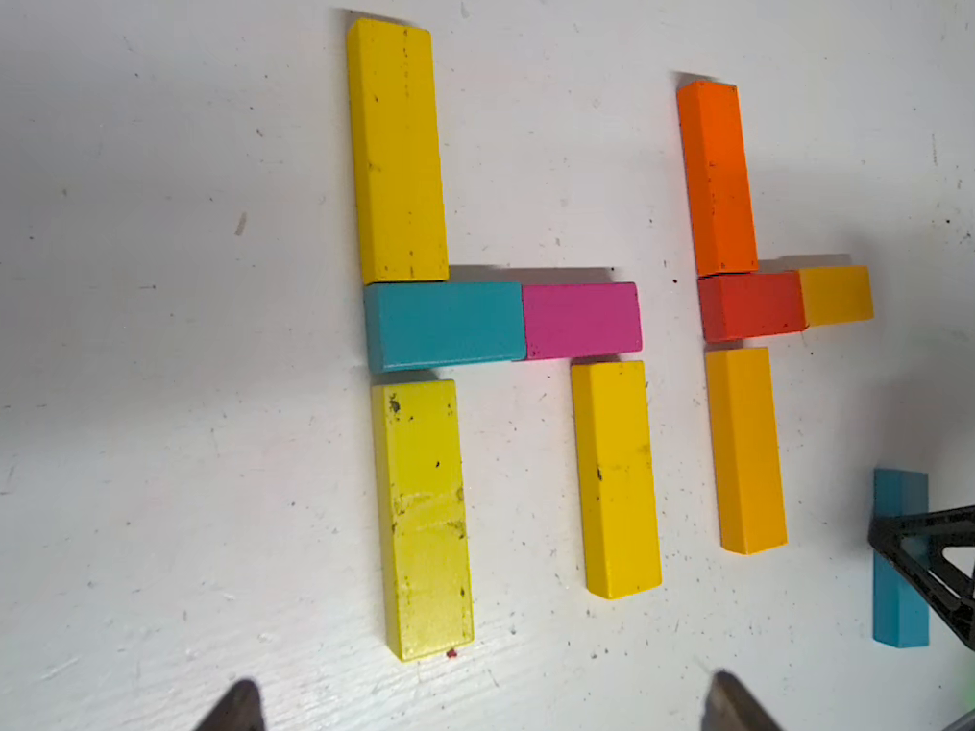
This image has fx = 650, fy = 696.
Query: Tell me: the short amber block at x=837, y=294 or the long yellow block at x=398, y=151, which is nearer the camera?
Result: the long yellow block
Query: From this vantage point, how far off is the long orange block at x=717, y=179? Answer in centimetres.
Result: 31.1 cm
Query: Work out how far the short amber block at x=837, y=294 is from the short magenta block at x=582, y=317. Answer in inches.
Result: 6.9 in
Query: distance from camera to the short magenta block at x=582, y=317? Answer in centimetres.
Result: 26.4 cm
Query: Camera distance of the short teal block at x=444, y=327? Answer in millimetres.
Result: 233 mm
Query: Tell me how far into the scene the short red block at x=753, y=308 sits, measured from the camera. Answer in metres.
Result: 0.314 m
